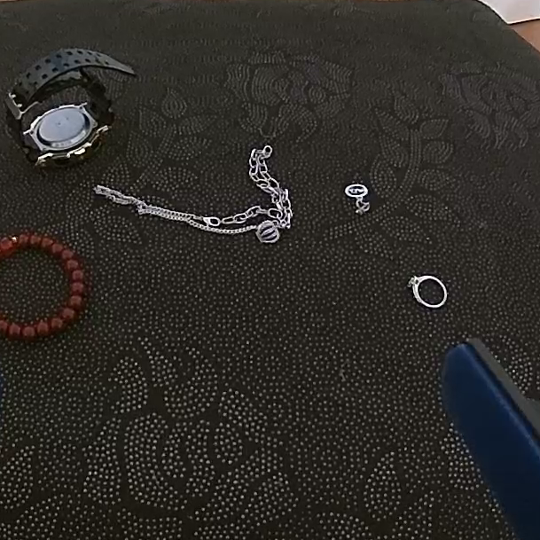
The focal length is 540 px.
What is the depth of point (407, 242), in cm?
29.8
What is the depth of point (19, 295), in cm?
27.6
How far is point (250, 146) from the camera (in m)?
0.346
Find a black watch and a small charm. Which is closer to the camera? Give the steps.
Black watch: pixel (54, 136), depth ≈ 33.2 cm
Small charm: pixel (414, 280), depth ≈ 27.8 cm
Comparison: 27.8 < 33.2
Answer: small charm
